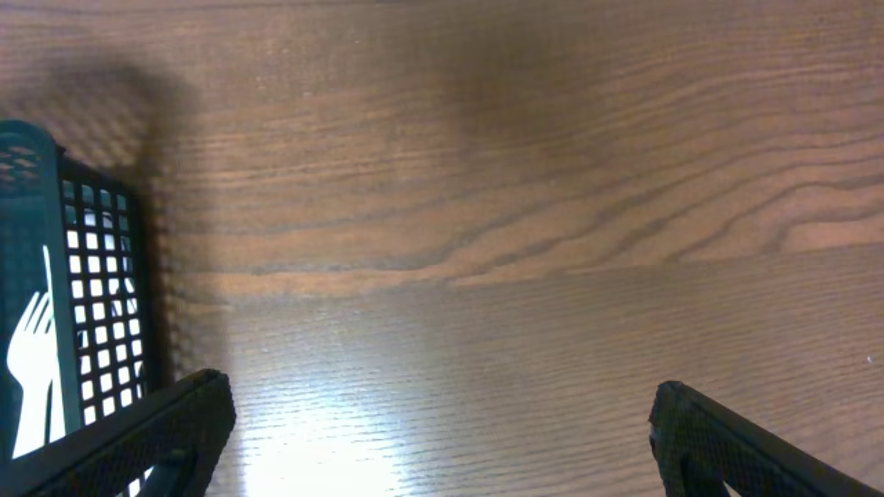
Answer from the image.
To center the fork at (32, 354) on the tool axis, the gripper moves 244 mm to the left and 98 mm down.
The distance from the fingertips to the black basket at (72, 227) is 226 mm.
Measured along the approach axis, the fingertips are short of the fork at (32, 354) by 142 mm.
